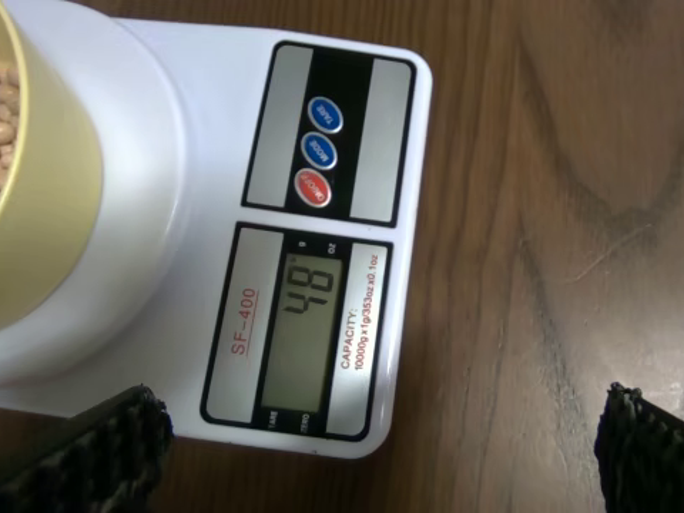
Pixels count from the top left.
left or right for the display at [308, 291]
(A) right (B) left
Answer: B
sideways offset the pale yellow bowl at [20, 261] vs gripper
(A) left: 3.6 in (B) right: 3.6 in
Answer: A
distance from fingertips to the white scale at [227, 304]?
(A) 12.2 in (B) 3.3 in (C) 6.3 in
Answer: B
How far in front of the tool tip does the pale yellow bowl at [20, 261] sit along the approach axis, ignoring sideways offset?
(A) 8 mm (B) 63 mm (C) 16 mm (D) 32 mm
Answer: D
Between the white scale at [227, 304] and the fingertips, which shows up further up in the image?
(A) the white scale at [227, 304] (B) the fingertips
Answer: A
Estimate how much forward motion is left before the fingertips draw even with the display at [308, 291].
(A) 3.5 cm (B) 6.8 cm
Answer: B
